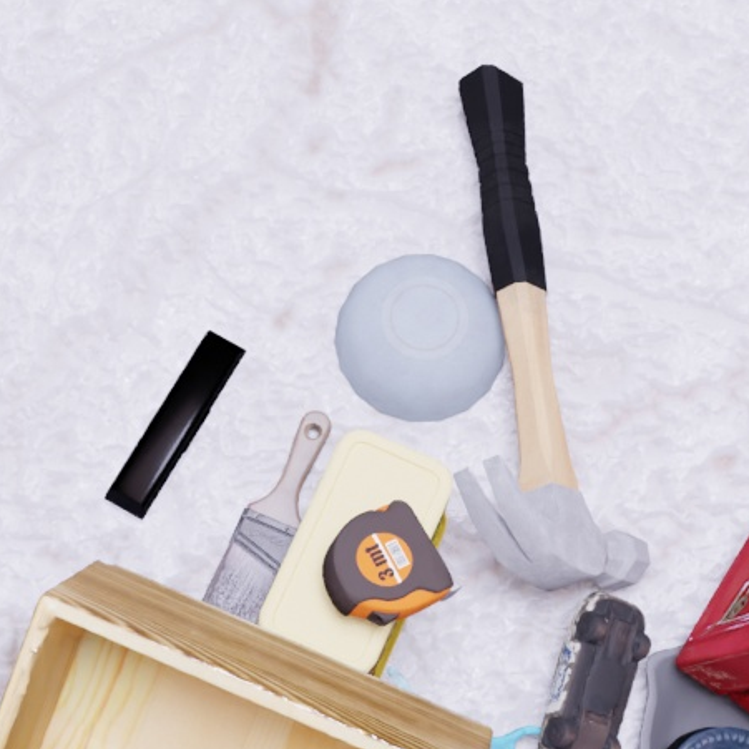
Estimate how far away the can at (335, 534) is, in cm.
85.7
